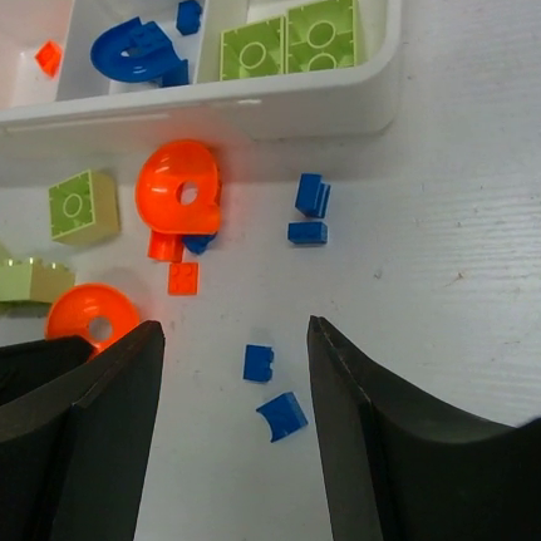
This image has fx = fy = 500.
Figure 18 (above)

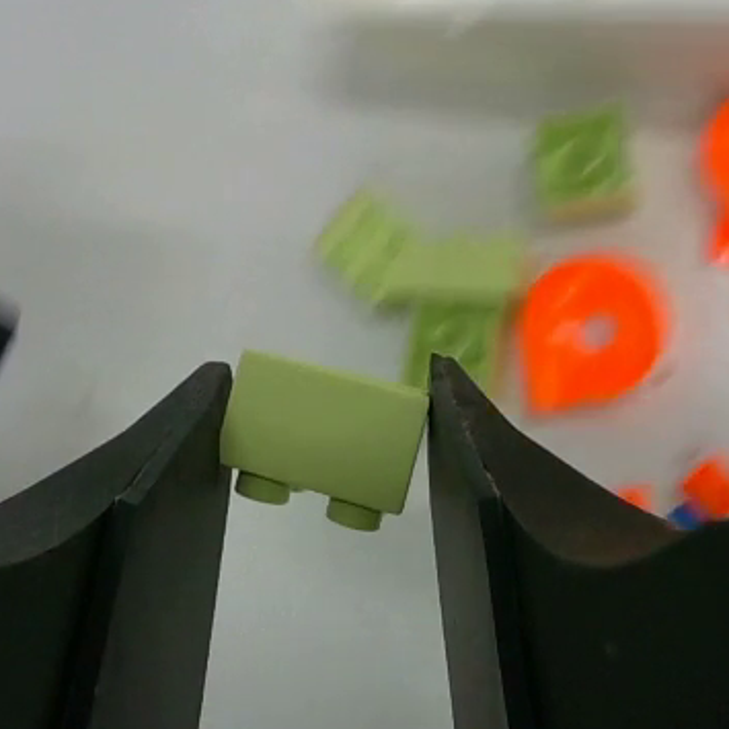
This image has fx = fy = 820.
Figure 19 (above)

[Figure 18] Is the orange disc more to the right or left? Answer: left
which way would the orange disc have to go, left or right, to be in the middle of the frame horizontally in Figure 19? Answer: left
